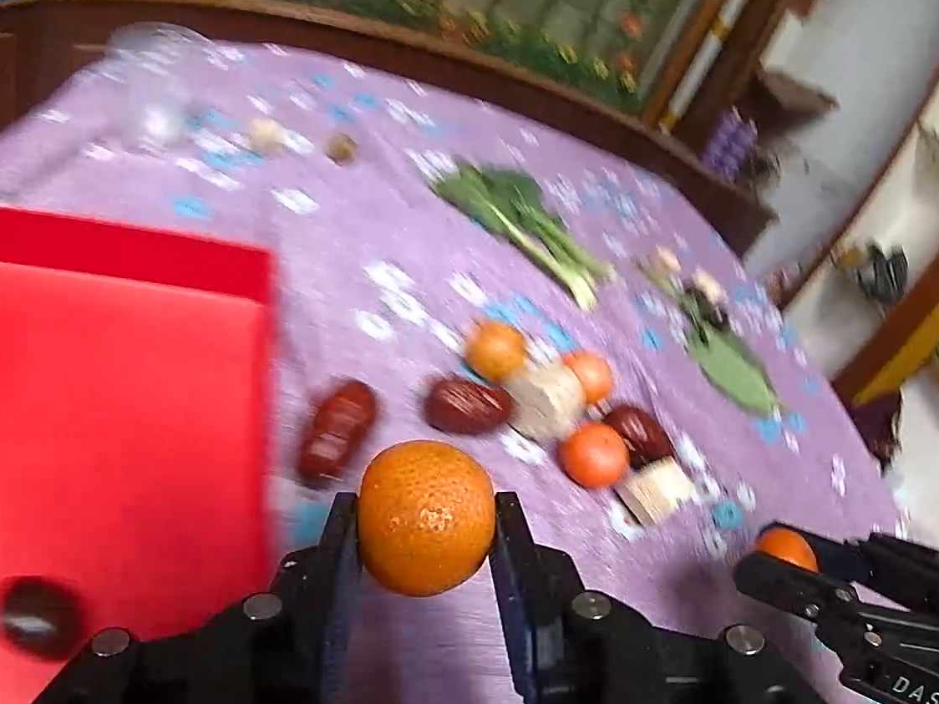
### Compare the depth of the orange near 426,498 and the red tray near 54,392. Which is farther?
red tray

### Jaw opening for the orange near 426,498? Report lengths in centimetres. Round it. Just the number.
3

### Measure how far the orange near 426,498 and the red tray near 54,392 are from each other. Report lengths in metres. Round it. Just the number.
0.17

